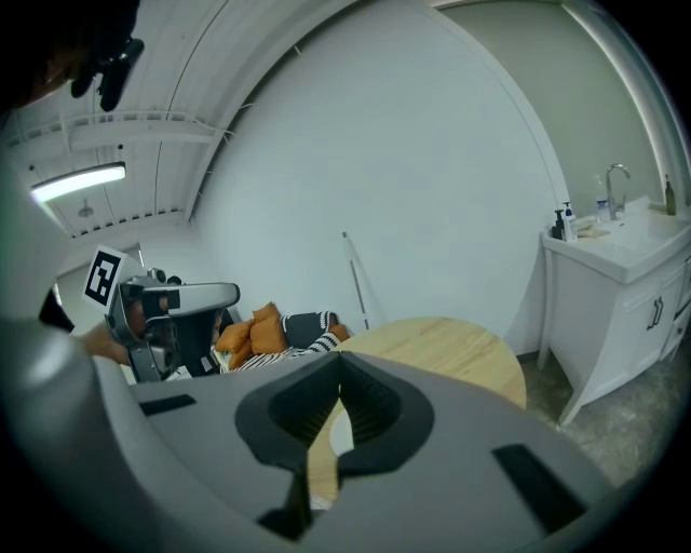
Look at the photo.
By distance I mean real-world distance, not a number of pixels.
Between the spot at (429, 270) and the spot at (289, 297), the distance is 113.1 cm.
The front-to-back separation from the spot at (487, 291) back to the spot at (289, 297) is 73.7 cm.
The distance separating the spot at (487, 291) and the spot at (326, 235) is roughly 96.7 cm.
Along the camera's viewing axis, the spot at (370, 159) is 75.6 cm out.
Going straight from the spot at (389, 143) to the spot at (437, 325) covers 85.8 cm.
